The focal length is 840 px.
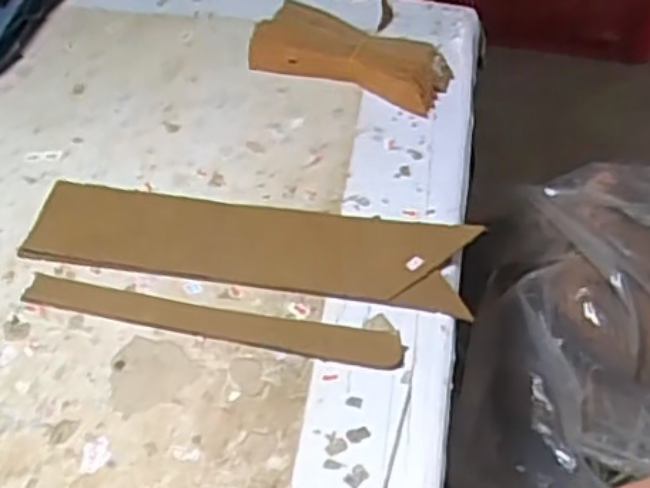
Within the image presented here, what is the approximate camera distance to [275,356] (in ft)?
1.313

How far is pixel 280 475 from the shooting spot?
360mm

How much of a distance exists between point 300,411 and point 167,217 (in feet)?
0.479

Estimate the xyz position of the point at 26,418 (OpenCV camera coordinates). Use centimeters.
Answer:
(-13.6, 8.0, 37.8)

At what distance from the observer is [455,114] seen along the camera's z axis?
53.2 cm

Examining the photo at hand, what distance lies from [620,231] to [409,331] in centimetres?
36.8

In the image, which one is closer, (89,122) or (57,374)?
(57,374)

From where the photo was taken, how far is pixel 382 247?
1.440 feet

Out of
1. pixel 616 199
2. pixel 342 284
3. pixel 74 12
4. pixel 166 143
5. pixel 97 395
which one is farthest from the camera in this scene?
pixel 616 199

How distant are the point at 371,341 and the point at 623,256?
1.175 feet

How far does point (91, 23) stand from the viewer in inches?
23.63

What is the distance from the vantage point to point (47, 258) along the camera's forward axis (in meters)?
0.443

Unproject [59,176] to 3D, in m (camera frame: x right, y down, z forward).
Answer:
(-0.156, -0.040, 0.489)

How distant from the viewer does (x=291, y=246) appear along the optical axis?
443 millimetres

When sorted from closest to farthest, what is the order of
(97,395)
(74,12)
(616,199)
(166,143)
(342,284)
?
(97,395) → (342,284) → (166,143) → (74,12) → (616,199)

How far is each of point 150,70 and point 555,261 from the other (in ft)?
1.193

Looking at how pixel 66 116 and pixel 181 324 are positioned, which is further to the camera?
pixel 66 116

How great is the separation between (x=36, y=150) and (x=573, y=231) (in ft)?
1.434

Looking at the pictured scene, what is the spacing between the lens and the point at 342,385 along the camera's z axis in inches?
15.36

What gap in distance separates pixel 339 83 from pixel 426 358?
0.708 feet

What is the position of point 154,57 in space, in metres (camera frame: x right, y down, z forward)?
(-0.114, -0.125, 0.559)

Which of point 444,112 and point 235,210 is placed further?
point 444,112

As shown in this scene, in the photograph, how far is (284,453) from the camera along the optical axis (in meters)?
0.367
